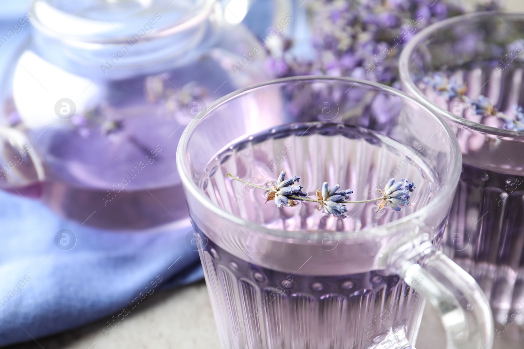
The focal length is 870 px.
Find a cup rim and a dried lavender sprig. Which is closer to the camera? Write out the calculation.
Cup rim: pixel (310, 234), depth ≈ 23.3 cm
Dried lavender sprig: pixel (332, 194), depth ≈ 26.9 cm
Comparison: 23.3 < 26.9
Closer to the camera: cup rim
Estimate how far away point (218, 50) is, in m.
0.396
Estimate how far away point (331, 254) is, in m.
0.238
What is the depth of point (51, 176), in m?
0.380
